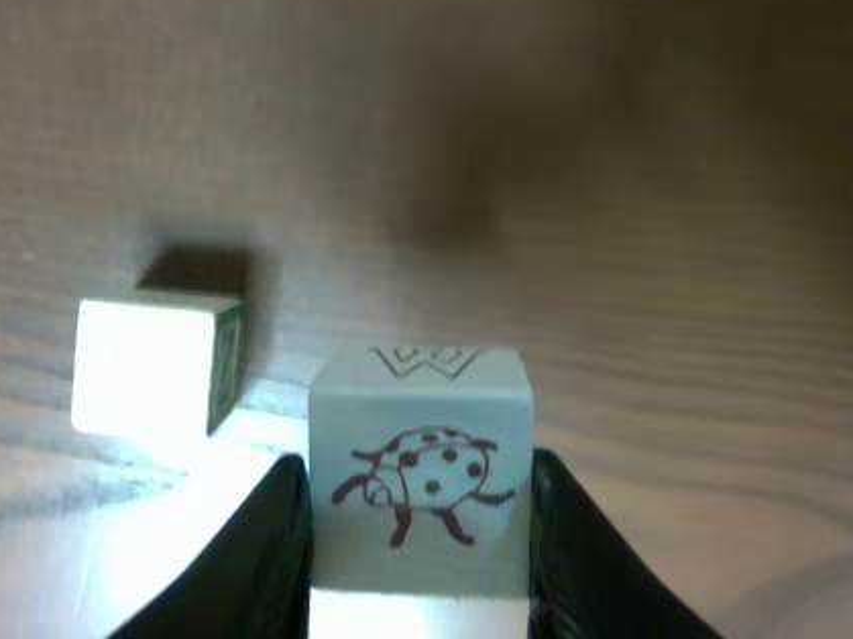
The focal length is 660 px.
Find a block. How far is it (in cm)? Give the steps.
Location: (420, 408)
Opposite edges: (420, 346), (420, 593)
Size in pixels = 593 - 346 = 247 px
Physical size ≈ 3.5 cm
Depth = focal length × physical size / size in pixels = 660 × 3.5 / 247 = 9.4 cm
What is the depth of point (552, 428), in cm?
17.9
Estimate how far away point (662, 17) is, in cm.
17.4
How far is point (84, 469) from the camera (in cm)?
17.8
